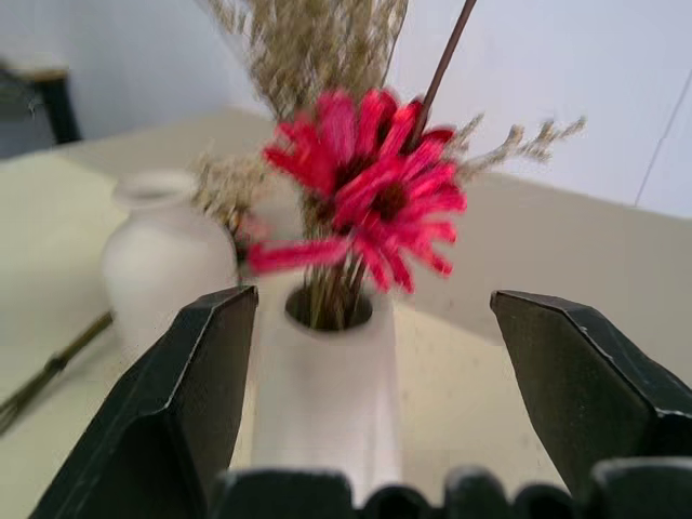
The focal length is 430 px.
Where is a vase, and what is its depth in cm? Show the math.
Pixel: (169, 256)
Edges: (103, 275), (231, 243)
Size in pixels = √((231 - 103)² + (275 - 243)²) = 132 px
Real size ≈ 7.6 cm
Depth = focal length · real size / size in pixels = 430 · 7.6 / 132 = 24.8 cm
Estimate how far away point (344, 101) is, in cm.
10.4
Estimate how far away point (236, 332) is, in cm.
8.8
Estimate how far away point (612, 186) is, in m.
0.577
